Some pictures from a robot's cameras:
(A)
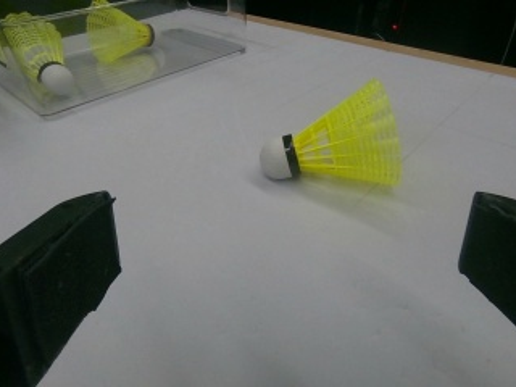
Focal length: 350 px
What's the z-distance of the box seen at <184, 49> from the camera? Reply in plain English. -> Looking through the camera, the box seen at <184, 49> is about 15.0 inches away.
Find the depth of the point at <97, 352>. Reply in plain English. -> The distance between the lens and the point at <97, 352> is 5.6 inches.
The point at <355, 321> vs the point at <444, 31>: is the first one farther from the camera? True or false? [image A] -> false
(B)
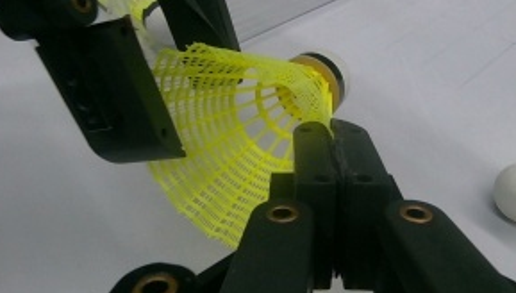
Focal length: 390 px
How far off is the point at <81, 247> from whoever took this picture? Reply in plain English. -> The point at <81, 247> lies at roughly 6.9 inches from the camera.
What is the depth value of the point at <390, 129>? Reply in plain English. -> The z-distance from the camera to the point at <390, 129> is 8.2 inches.
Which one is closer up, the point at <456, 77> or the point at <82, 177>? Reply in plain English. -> Of the point at <456, 77> and the point at <82, 177>, the shallower in depth is the point at <82, 177>.
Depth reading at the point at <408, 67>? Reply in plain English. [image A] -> From where the picture was taken, the point at <408, 67> is about 15.1 inches away.
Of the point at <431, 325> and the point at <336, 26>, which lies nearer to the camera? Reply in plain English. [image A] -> Between the point at <431, 325> and the point at <336, 26>, the one that comes first in depth is the point at <431, 325>.
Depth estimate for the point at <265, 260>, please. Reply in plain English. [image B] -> The picture puts the point at <265, 260> at a depth of 2.4 inches.
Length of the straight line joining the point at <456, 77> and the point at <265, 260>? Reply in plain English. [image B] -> Going straight from the point at <456, 77> to the point at <265, 260> covers 8.8 inches.
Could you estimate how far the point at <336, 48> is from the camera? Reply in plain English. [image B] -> The estimated depth of the point at <336, 48> from the camera is 10.6 inches.
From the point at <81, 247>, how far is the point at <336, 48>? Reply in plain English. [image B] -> The straight-line distance between the point at <81, 247> and the point at <336, 48> is 7.7 inches.
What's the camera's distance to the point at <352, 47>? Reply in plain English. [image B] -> The distance between the lens and the point at <352, 47> is 10.6 inches.
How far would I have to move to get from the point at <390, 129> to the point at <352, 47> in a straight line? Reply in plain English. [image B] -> As the crow flies, the point at <390, 129> to the point at <352, 47> is 3.4 inches.
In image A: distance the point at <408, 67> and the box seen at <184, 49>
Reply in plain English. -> Measured in 3D, the distance from the point at <408, 67> to the box seen at <184, 49> is 9.7 inches.
